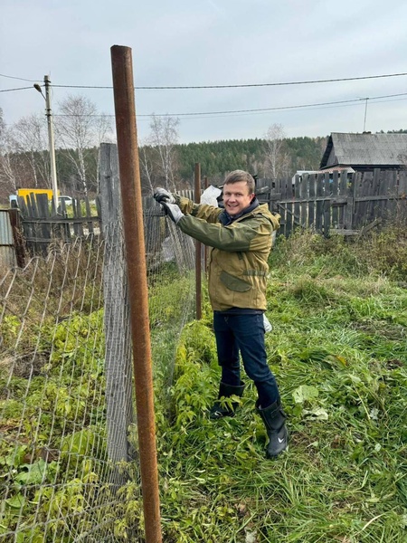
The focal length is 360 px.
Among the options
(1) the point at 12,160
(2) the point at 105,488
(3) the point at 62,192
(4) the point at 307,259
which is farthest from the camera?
(3) the point at 62,192

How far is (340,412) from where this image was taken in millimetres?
2822

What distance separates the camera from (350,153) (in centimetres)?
3381

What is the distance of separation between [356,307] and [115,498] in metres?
4.33

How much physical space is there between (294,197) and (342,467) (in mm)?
8180

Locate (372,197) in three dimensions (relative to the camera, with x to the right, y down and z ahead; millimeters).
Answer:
(4282, -1871, 9125)

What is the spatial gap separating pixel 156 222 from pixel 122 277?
1.73m

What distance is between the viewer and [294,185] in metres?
9.64

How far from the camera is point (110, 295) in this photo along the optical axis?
5.24 feet

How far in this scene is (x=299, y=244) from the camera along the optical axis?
28.0ft

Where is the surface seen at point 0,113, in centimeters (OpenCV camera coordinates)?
(-1894, -1472, 3353)

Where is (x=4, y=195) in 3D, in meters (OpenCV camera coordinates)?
(-19.09, -7.26, 34.56)

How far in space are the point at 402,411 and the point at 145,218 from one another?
243 cm

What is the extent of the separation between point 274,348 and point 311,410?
1.10 m

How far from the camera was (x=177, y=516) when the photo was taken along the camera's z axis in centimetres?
198

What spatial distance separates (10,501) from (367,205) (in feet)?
30.9

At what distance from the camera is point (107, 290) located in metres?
1.59

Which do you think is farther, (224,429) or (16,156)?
(16,156)

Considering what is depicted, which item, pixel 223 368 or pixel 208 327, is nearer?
pixel 223 368

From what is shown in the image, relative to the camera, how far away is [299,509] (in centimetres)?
204

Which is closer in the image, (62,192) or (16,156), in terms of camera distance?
(16,156)

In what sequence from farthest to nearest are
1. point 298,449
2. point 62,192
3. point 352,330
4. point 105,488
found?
point 62,192
point 352,330
point 298,449
point 105,488

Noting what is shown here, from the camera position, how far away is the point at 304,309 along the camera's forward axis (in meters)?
5.46
